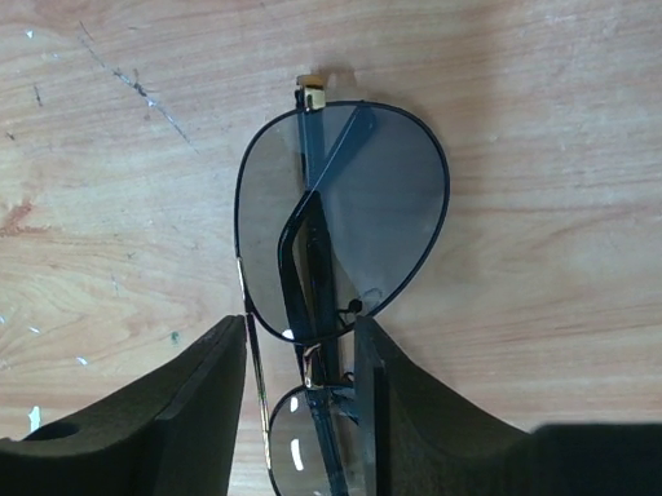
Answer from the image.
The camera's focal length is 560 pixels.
Question: Need depth of the spot at pixel <296, 184> from the camera. In metres, please.
Answer: 0.151

Question: Which of the spot at pixel <586, 195> and the spot at pixel <84, 218> is the camera farther from?
Answer: spot at pixel <84, 218>

Question: What's the camera's distance to the spot at pixel <511, 204>? In metres, please.
Answer: 0.146

Question: When you look at this photo, can you tell me which of the two, the spot at pixel <172, 1> or the spot at pixel <170, 249>, is positioned farther away from the camera that took it?
Answer: spot at pixel <170, 249>

